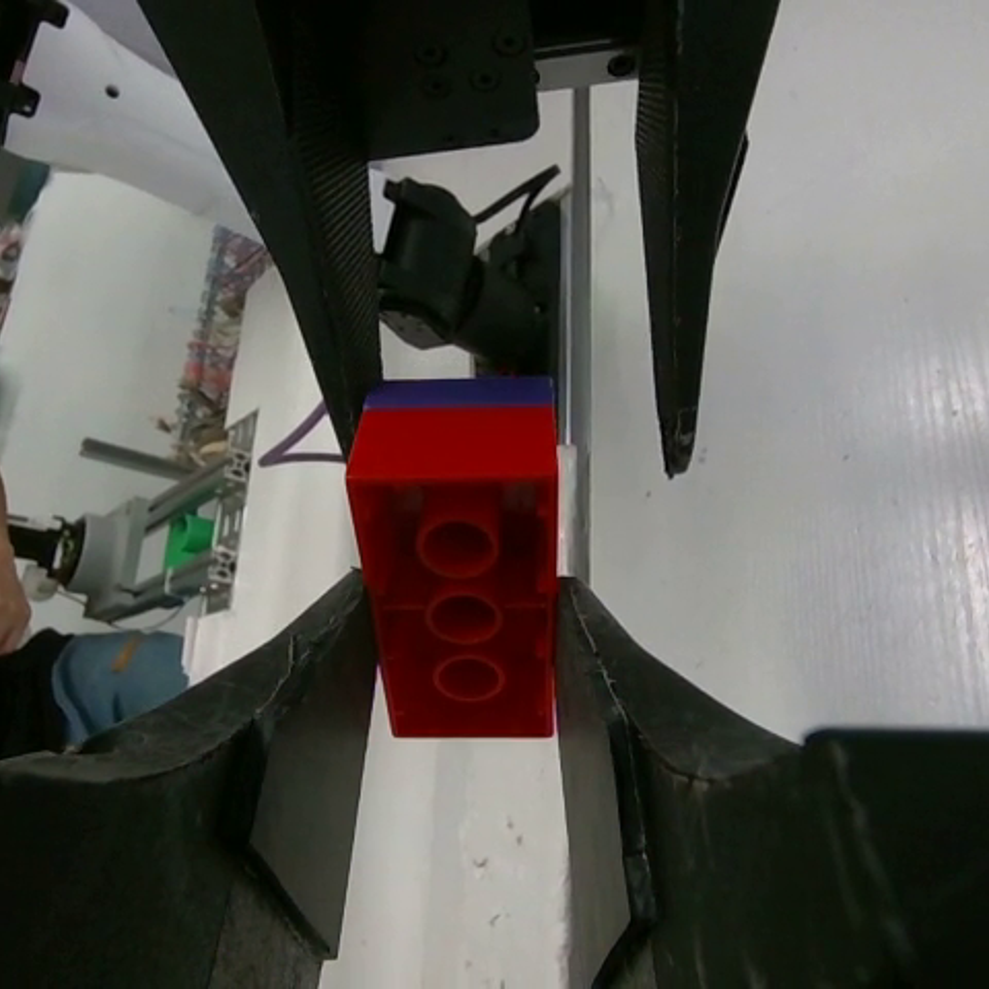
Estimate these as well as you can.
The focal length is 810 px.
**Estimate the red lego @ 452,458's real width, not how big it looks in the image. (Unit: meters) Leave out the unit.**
0.030

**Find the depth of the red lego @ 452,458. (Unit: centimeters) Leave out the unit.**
12.0

